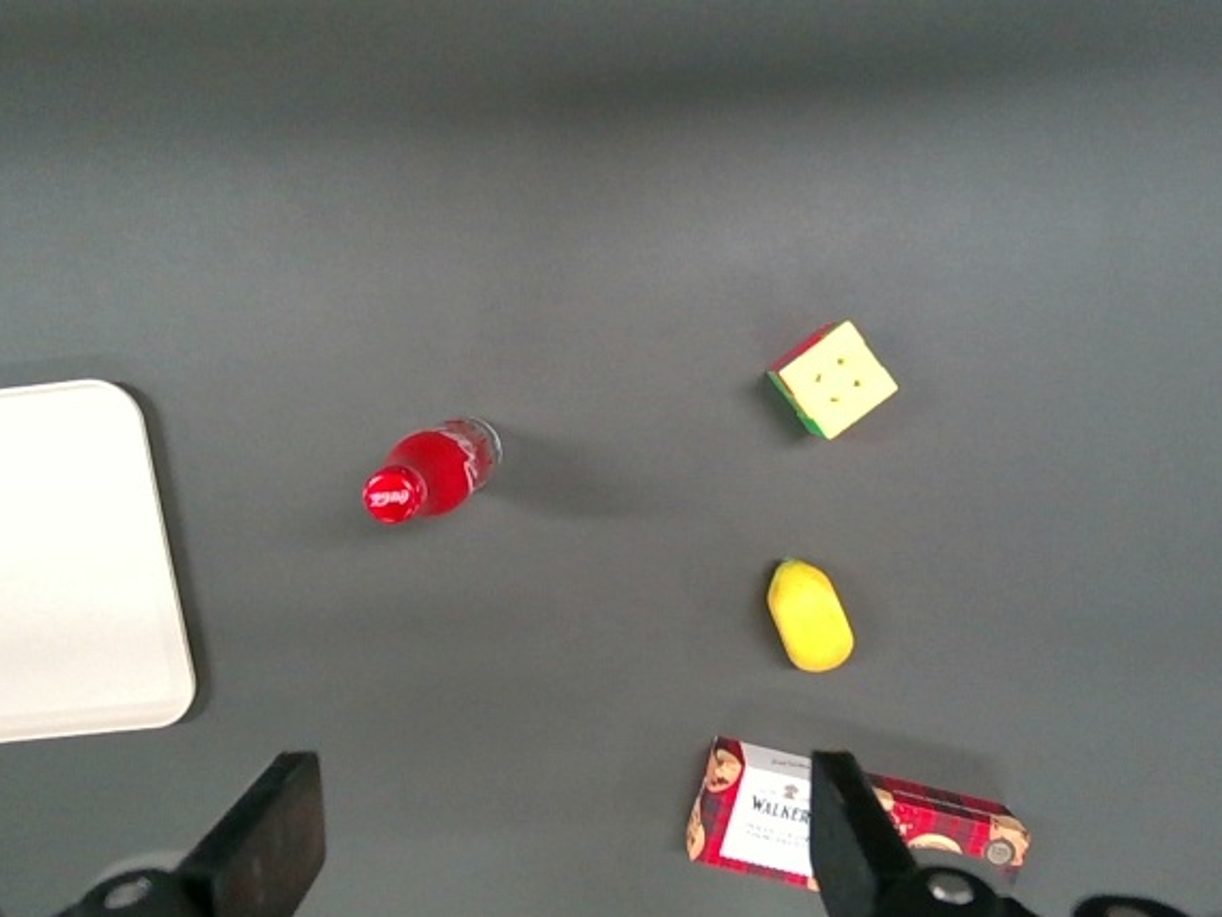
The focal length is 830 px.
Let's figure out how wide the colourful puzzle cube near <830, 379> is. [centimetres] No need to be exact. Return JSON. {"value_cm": 6}
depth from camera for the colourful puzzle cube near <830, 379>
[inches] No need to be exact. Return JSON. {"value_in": 21}
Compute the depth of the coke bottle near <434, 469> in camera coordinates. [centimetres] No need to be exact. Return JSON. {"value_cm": 47}
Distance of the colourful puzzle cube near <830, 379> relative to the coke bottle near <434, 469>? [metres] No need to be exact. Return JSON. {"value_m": 0.26}
